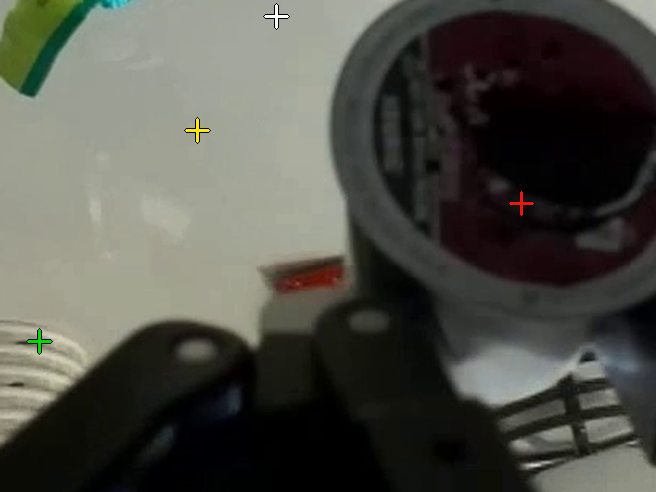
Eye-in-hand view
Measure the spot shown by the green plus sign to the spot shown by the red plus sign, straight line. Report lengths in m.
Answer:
Just about 0.371 m.
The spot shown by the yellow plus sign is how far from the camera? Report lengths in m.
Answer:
I'd estimate 0.381 m.
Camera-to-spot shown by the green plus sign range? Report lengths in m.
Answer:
I'd say 0.484 m.
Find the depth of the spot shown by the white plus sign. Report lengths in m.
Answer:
It's about 0.337 m away.
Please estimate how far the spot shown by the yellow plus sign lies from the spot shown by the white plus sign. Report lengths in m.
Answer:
approx 0.059 m
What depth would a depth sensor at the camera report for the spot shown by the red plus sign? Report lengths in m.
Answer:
Roughly 0.145 m from the viewpoint.
